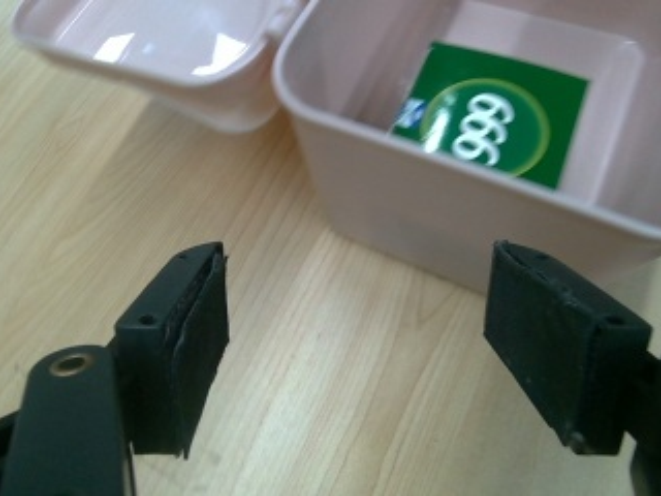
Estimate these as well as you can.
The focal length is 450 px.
the box wall @ 410,207 depth (from camera): 0.20 m
the point at 116,282 camera range: 0.28 m
